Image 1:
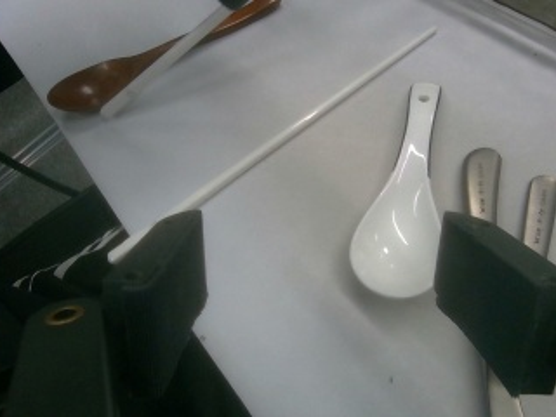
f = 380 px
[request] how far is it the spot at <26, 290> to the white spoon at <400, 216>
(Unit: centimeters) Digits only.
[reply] 27.5
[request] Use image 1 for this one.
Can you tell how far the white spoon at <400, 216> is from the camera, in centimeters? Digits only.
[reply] 18.5
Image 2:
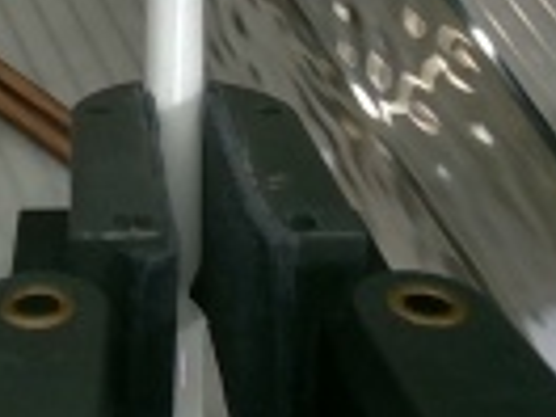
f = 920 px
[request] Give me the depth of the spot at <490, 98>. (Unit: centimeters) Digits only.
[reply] 22.9
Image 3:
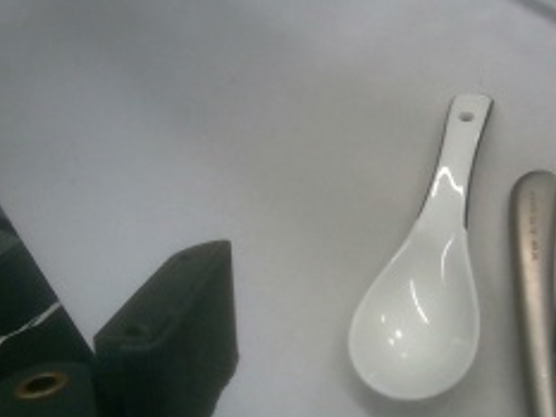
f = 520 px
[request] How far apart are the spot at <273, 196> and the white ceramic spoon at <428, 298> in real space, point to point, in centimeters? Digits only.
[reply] 8.3
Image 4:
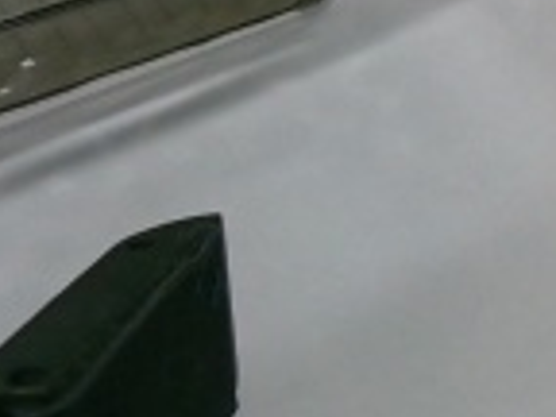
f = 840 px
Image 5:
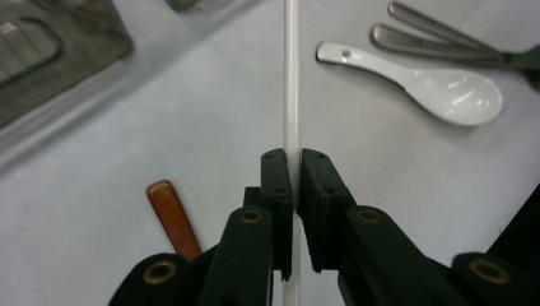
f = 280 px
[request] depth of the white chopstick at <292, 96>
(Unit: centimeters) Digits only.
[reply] 8.7
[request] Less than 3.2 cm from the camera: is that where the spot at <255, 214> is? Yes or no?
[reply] No.
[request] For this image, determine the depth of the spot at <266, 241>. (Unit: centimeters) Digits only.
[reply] 6.2
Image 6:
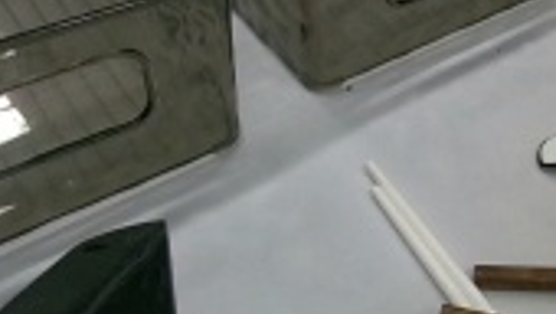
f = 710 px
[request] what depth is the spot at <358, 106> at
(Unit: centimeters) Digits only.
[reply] 29.6
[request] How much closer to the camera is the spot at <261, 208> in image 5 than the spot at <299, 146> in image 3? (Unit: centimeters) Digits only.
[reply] 16.2
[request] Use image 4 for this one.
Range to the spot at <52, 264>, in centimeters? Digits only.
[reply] 22.6
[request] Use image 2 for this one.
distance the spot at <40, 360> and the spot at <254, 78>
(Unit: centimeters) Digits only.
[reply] 19.7
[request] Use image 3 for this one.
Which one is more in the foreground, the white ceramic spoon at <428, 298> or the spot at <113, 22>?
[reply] white ceramic spoon at <428, 298>
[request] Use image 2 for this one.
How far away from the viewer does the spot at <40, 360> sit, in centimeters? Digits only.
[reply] 6.5
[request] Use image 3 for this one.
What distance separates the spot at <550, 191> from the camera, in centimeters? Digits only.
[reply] 18.5
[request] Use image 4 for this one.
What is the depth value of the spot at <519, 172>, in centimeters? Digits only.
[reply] 23.3
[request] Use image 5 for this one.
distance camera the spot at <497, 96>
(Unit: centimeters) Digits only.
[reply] 19.5
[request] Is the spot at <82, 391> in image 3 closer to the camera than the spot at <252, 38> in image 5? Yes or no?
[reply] Yes.
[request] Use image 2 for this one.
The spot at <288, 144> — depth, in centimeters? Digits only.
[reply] 9.5
